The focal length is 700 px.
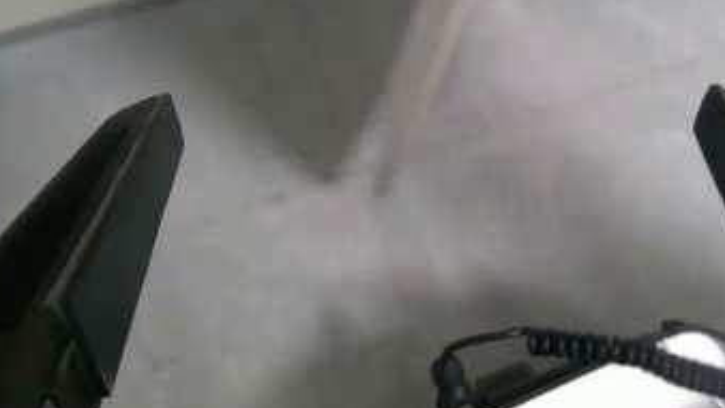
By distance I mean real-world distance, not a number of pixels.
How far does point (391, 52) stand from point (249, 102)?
0.18m

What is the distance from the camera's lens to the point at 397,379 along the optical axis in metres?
0.75

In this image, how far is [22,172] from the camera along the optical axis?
77.1 cm

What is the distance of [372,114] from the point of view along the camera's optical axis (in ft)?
2.67

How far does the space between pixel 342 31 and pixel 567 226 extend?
0.35 meters

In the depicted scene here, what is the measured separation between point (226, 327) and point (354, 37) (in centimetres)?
36.2

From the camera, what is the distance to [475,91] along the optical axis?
0.82m

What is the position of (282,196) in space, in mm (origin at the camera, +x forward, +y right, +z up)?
(787, -90, 10)

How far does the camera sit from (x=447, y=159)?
2.637 feet

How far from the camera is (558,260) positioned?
2.562 ft

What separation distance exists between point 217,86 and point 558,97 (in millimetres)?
403

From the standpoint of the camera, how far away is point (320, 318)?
0.76m

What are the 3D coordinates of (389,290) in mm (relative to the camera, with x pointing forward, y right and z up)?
(769, 29, -92)

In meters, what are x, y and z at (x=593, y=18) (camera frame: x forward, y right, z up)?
(0.844, 0.287, 0.232)

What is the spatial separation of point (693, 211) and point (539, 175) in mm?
185

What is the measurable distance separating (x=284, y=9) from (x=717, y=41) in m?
0.54

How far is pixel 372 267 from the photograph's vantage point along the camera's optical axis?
2.539 feet

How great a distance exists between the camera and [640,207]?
79.7cm
